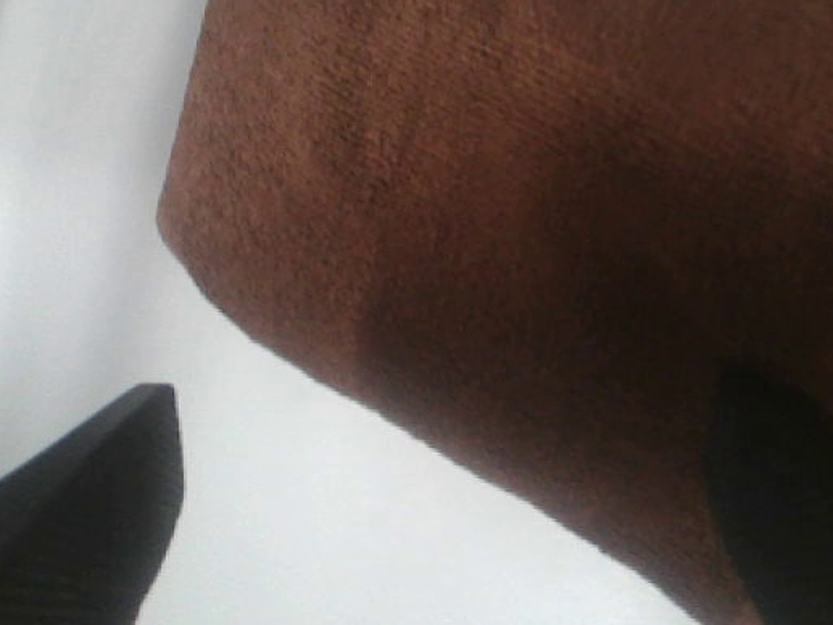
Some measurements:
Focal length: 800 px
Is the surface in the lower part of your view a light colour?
Yes, it is white or very pale.
How long is a straight line from the fingertips to the towel at pixel x=538, y=190? Answer in a sentence.
The straight-line distance between the gripper tips and the towel at pixel x=538, y=190 is 4.1 centimetres.
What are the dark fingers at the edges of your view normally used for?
Gripping and holding objects.
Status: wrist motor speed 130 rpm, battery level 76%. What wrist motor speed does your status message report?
130 rpm
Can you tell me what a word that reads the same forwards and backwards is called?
A palindrome.
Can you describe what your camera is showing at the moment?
A brown, soft-looking piece of fabric lies on a pale surface, with dark gripper fingers at the lower left and right.
